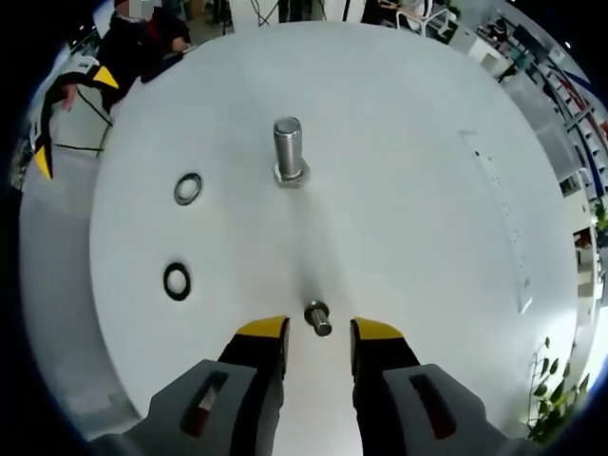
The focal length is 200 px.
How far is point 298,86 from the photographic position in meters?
0.212

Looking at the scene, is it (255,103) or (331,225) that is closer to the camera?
(331,225)

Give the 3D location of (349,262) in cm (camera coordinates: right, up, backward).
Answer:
(3.2, -2.5, -16.5)

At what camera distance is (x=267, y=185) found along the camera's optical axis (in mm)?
177

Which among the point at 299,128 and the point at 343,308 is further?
the point at 343,308

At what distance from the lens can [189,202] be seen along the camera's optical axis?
16.9cm

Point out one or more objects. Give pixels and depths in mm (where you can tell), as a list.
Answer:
- small upright bolt (315,316)
- washers (178,281): 153 mm
- large bolt (287,153): 134 mm

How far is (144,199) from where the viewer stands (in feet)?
0.553

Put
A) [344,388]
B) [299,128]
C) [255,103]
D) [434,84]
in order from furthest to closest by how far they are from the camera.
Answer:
1. [434,84]
2. [255,103]
3. [344,388]
4. [299,128]

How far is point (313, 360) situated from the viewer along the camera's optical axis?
0.145 m

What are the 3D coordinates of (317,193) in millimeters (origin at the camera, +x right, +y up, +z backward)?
(6, 35, -177)

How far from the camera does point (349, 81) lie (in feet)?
0.723

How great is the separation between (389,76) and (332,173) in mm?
226

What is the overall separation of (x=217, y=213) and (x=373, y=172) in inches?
6.03

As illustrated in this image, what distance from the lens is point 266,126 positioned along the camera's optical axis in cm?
19.3

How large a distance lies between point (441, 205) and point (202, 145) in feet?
0.875

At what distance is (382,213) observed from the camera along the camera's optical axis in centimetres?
17.6
